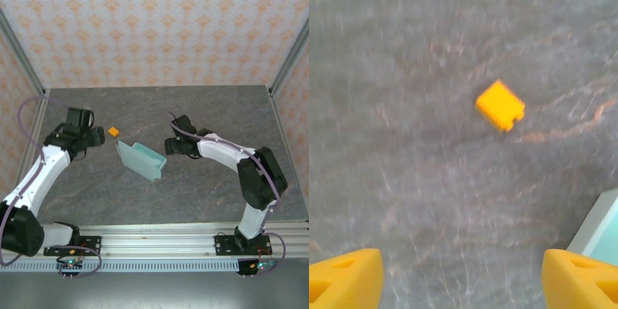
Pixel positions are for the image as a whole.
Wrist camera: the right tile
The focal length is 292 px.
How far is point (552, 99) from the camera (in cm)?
30.9
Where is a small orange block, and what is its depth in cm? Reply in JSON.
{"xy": [500, 105], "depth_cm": 28.7}
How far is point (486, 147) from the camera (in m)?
0.291
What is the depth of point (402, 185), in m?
0.276
